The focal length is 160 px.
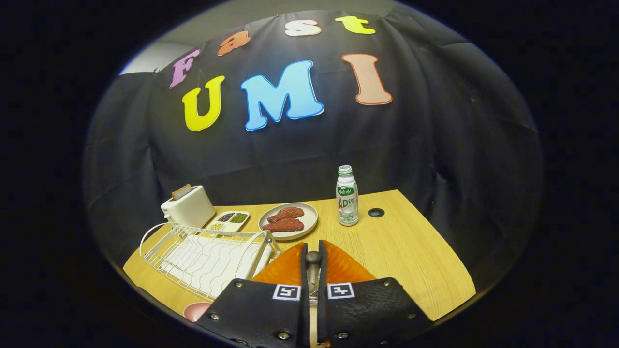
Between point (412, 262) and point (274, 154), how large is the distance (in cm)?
63.1

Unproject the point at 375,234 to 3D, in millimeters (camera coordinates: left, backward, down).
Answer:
(-165, -379, 165)

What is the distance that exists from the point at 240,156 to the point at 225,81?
461 millimetres

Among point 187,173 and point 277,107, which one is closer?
point 277,107

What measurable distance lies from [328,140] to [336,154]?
71 millimetres

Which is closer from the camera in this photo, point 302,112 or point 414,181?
point 302,112

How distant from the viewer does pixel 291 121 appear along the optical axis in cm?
58.1

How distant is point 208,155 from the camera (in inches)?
26.36

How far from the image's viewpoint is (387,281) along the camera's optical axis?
0.06 m

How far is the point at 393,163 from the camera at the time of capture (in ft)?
1.98

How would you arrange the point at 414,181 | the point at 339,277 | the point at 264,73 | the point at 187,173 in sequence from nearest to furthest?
the point at 339,277
the point at 264,73
the point at 414,181
the point at 187,173

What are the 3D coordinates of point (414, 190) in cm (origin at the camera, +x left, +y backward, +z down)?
(-47.9, -64.3, 5.6)

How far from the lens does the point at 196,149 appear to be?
66.1cm

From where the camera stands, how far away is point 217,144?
25.49 inches

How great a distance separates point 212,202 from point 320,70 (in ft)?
3.04

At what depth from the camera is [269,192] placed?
69.6cm

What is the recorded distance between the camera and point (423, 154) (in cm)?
58.4

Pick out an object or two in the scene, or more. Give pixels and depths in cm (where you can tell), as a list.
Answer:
- dish rack [208, 256]: 34.0 cm
- plate [196, 311]
- table [410, 256]: 26.4 cm
- divided tray [229, 218]: 56.3 cm
- toaster [188, 207]: 47.2 cm
- bottle [347, 196]: 40.2 cm
